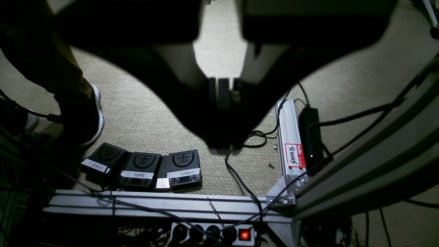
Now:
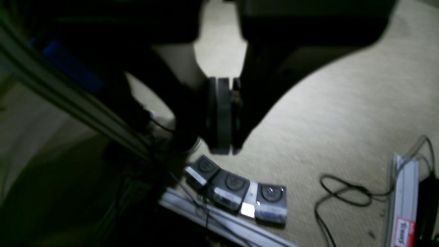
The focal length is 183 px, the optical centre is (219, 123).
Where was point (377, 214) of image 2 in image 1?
[272, 149]
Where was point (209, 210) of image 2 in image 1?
[115, 195]
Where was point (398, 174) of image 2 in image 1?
[279, 112]
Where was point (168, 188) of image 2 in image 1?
[57, 190]
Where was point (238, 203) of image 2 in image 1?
[151, 179]
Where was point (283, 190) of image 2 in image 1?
[194, 152]
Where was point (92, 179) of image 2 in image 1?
out of view
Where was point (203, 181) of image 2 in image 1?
[106, 170]
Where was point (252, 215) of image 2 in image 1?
[167, 185]
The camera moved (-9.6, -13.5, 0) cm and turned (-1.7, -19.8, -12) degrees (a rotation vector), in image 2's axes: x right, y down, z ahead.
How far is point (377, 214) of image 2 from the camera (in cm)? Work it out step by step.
In image 1: (272, 149)
Lens distortion: small
With the camera's turn undone = (272, 149) rotated by (1.7, 19.8, 12) degrees = (343, 167)
Parallax in y = 167 - 214 = -47 px
Pixels from centre = 167 - 123 = 44 px
Depth = (focal length * move down - pixels from centre * move ahead) / parallax = (183 * (-13.5) - 44 * 0) / (-47) = (-2470.5 - 0) / (-47) = -2470.5 / (-47) = 52.6 cm
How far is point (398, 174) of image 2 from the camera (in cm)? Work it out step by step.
In image 1: (279, 112)
Lens distortion: small
With the camera's turn undone = (279, 112) rotated by (1.7, 19.8, 12) degrees = (363, 127)
Parallax in y = 127 - 174 = -47 px
Pixels from centre = 127 - 123 = 4 px
Depth = (focal length * move down - pixels from centre * move ahead) / parallax = (183 * (-13.5) - 4 * 0) / (-47) = (-2470.5 - 0) / (-47) = -2470.5 / (-47) = 52.6 cm
